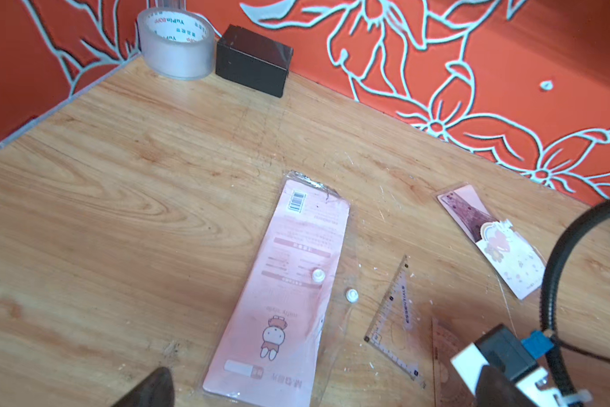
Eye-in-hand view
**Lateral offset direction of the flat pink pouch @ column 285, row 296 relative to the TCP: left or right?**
My answer: left.

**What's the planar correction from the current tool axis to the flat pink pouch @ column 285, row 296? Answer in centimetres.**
It's 3.4 cm left and 10.1 cm down.

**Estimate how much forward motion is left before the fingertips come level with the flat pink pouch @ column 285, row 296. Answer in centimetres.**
15.1 cm forward.

